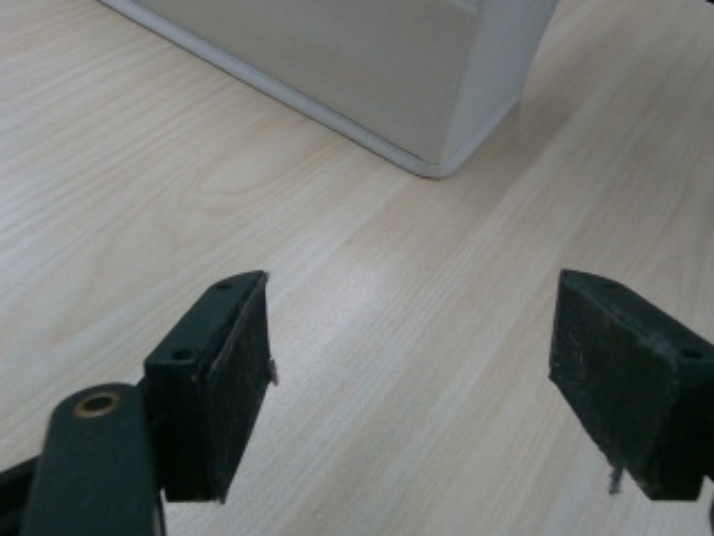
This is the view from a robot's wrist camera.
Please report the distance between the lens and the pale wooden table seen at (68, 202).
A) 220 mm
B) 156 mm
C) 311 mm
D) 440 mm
A) 220 mm
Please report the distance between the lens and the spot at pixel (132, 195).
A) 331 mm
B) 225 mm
B) 225 mm
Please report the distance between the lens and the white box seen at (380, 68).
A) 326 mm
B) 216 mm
B) 216 mm
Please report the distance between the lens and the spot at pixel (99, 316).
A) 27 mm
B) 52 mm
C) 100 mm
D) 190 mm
D) 190 mm
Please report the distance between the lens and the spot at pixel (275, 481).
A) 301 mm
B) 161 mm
B) 161 mm
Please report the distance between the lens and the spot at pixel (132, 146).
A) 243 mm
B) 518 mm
A) 243 mm
